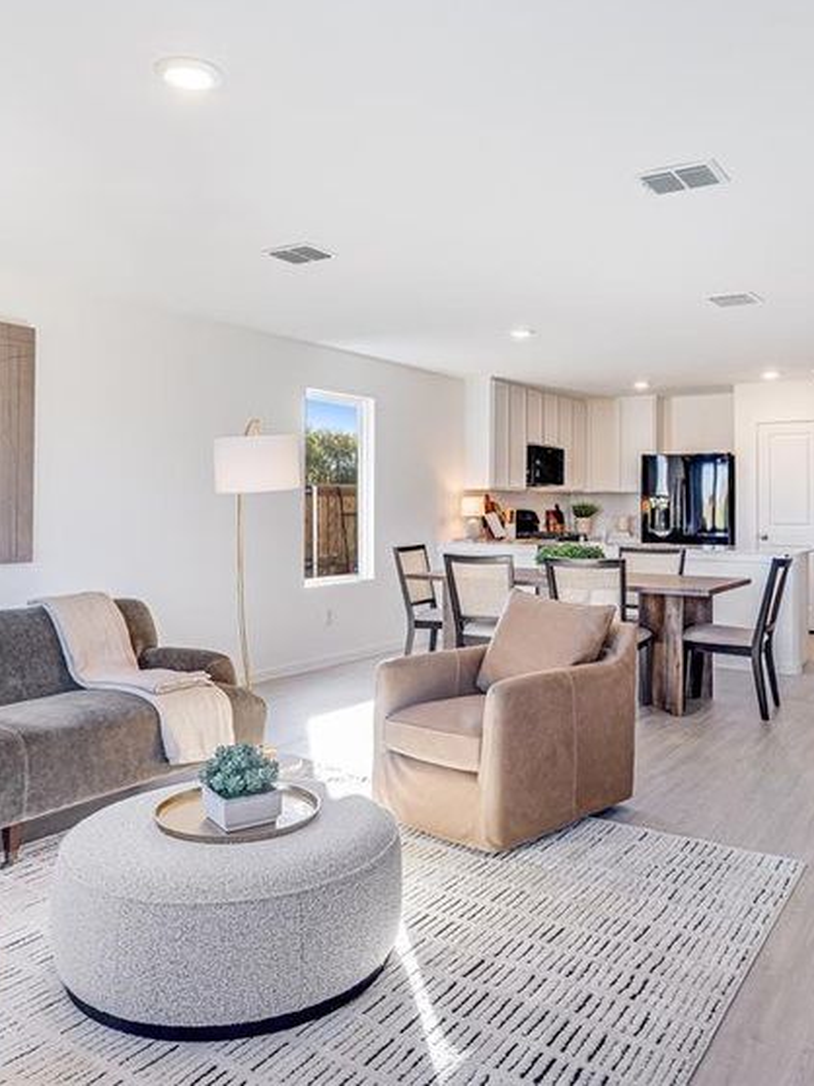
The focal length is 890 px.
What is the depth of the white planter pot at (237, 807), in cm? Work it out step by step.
Edge pixels: (203, 809), (282, 810)
Physical span ≈ 20.9 cm
Span in the image = √((282 - 203)² + (810 - 809)²) = 79 px
Distance = focal length · physical span / span in the image = 890 · 20.9 / 79 = 235.5 cm
